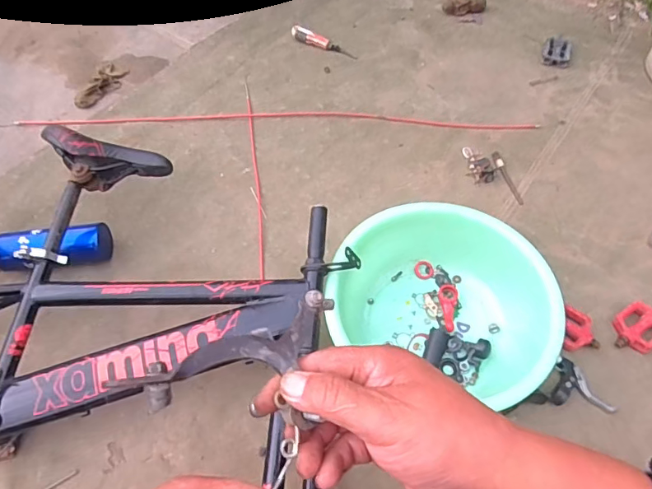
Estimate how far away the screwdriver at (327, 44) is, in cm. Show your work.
Edge pixels: (290, 29), (355, 59)
Physical size parallel to the image plane ≈ 18.5 cm
Apparent size = sqrt((355 - 290)^2 + (59 - 29)^2) = 72 px
Focal length ≈ 480 px
Depth = focal length * physical size / apparent size = 480 * 18.5 / 72 = 123.3 cm
